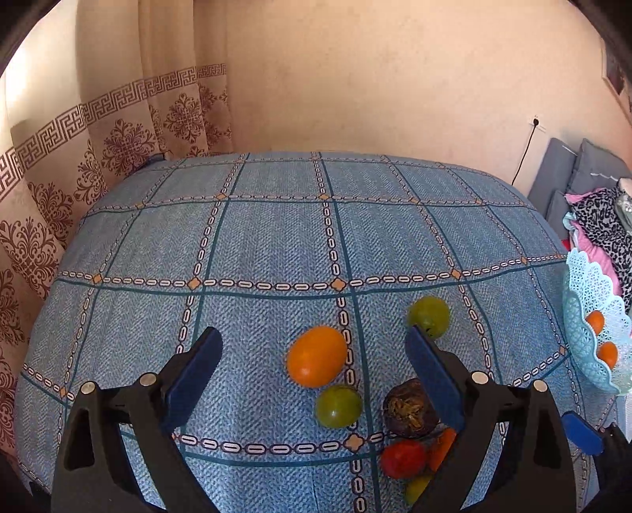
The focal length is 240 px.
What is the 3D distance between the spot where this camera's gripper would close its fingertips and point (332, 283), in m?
0.082

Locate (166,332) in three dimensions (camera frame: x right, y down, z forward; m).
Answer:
(-0.117, 0.058, 0.162)

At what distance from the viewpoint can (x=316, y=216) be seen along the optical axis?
26.6cm

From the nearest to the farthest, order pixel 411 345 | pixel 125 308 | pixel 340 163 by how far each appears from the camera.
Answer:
1. pixel 411 345
2. pixel 125 308
3. pixel 340 163

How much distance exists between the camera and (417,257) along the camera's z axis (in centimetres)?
23.3

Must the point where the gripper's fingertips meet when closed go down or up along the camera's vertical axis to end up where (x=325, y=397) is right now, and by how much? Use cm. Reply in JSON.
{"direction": "down", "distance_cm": 4.6}

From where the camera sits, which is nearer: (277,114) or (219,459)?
(219,459)

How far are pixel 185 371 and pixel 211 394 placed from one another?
0.084 m

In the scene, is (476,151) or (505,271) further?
(476,151)

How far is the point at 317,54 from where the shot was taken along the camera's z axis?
669 millimetres

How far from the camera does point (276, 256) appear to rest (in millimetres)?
224

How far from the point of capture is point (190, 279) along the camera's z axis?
0.651 ft

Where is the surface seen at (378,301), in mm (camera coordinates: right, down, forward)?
(54, 34, 198)

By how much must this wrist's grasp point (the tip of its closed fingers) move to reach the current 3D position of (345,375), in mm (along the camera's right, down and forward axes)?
(23, 47, 27)

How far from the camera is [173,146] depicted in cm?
53.0

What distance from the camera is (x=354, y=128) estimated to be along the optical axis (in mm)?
899

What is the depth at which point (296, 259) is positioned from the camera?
224 millimetres

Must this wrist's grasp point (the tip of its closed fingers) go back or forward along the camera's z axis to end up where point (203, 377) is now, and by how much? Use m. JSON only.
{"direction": "back", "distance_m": 0.045}

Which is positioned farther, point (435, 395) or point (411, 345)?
point (411, 345)

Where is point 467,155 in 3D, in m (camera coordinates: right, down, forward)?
(0.760, -0.518, 0.940)

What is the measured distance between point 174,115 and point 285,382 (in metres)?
0.666

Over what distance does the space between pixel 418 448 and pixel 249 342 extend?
0.137 metres

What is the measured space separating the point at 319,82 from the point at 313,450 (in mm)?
1033

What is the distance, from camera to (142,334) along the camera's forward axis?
15.8 cm

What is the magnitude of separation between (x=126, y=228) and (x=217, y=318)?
18.9cm

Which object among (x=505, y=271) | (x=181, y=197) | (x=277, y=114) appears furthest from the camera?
(x=277, y=114)

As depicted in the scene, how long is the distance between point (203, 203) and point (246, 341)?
186 millimetres
